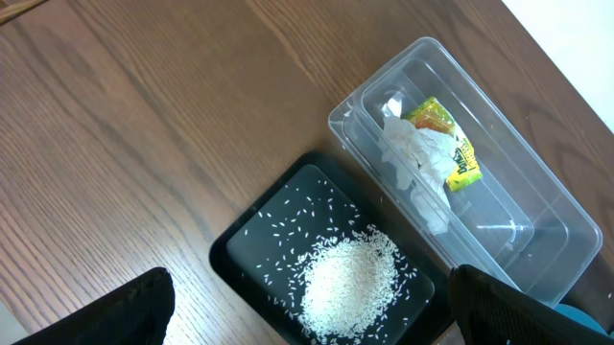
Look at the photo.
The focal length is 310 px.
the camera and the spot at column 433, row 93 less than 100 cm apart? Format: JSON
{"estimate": true}
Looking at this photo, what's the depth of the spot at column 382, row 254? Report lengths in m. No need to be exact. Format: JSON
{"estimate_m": 0.41}
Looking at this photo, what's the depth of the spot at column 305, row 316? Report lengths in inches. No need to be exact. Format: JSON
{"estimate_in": 15}
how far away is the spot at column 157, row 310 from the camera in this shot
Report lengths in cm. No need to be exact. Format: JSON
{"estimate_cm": 9}
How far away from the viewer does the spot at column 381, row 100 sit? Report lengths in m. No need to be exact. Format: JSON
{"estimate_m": 0.44}
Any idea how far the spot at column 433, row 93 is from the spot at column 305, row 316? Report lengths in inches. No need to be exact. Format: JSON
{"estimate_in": 13}
